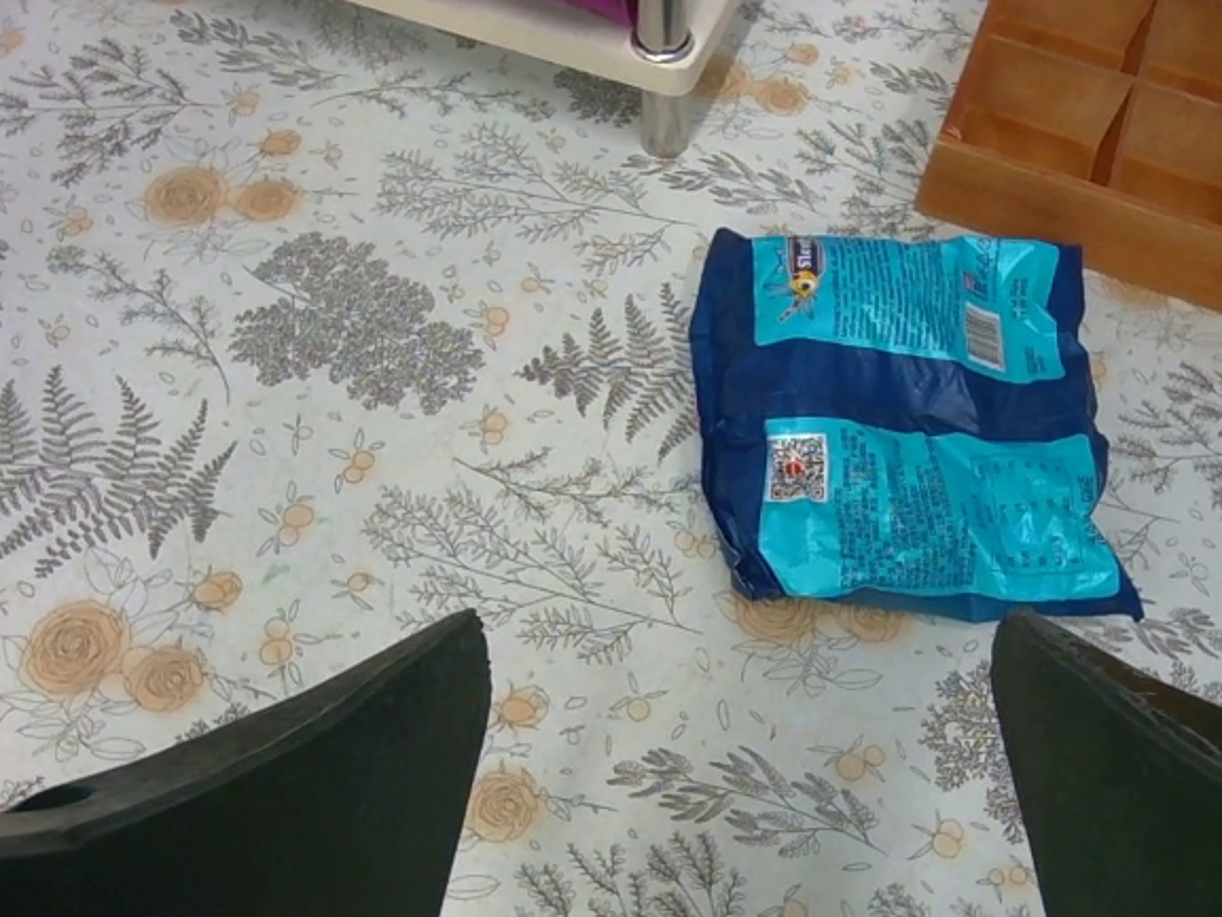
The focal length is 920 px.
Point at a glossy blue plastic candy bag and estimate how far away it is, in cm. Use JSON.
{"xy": [905, 450], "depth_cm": 39.2}
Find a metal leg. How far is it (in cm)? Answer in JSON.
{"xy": [663, 41], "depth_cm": 43.1}
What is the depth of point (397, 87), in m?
0.503
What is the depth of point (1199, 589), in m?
0.414
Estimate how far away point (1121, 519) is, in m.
0.425
